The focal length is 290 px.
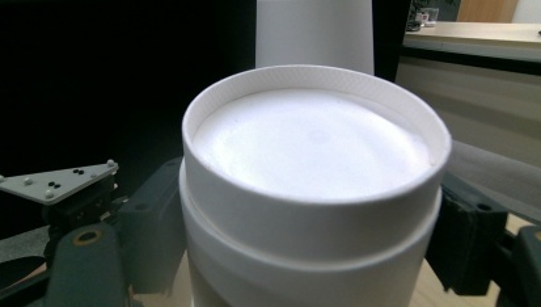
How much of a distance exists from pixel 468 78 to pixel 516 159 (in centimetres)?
41.7

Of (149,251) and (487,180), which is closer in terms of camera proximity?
(149,251)

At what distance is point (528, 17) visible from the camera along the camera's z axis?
322.4 cm

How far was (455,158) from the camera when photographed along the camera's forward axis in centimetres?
147.7

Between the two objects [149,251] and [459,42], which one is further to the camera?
[459,42]

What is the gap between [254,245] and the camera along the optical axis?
6.0 centimetres

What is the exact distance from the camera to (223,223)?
0.205ft

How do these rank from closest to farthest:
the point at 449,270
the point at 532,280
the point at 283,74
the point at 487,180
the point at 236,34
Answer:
the point at 532,280 → the point at 449,270 → the point at 283,74 → the point at 236,34 → the point at 487,180

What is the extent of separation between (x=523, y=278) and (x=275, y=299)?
55mm

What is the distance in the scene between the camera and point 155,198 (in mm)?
75

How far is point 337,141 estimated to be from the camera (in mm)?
81

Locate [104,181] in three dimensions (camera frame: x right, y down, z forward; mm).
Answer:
(-154, 26, 262)

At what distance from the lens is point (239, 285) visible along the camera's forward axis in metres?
0.065

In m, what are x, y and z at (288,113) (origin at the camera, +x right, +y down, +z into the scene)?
(0.006, -0.013, 0.091)

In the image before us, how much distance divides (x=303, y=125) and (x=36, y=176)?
0.266m

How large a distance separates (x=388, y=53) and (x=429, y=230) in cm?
126.6

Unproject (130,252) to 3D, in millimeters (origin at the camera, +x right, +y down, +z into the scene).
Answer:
(-36, 25, 72)

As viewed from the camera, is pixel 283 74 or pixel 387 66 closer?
pixel 283 74

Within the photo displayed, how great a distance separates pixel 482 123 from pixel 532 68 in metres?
0.554

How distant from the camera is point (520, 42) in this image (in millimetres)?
1098

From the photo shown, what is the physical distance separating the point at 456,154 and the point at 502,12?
285.4 centimetres

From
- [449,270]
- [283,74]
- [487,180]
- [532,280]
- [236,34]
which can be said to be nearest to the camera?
[532,280]

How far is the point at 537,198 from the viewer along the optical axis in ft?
4.084
